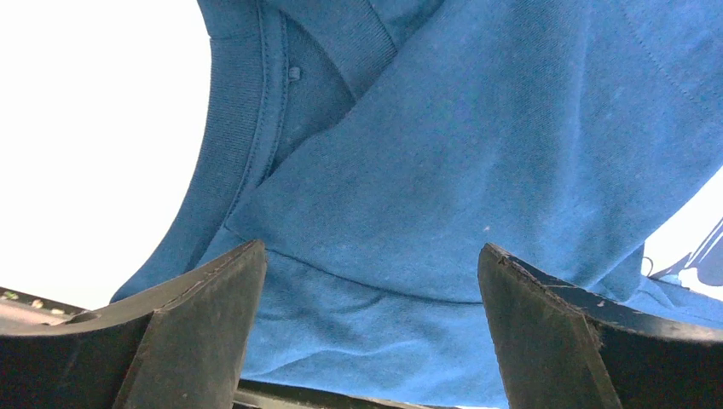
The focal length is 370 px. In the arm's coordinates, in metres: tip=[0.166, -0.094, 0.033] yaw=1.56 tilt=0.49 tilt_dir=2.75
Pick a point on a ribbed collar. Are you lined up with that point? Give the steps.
Ribbed collar: at (243, 119)
Going straight down, the gripper lands at: (361, 236)
Offset right in the picture ≈ -0.044 m
Offset up in the picture ≈ 0.052 m
Picture right, in the arm's axes = (cos(yaw), sin(yaw)) = (cos(1.56), sin(1.56)) = (0.011, 1.000)
Picture up, in the arm's axes = (-sin(yaw), cos(yaw)) = (-1.000, 0.011)
Move = offset right × picture right + offset up × picture up = -0.044 × (0.011, 1.000) + 0.052 × (-1.000, 0.011) = (-0.052, -0.043) m
Goal = tip + move = (0.166, -0.094) + (-0.052, -0.043) = (0.114, -0.137) m
Length of the move = √((-0.052)² + (-0.043)²) = 0.067 m
Lined up (within 0.02 m)? 0.067 ≥ 0.02, so no
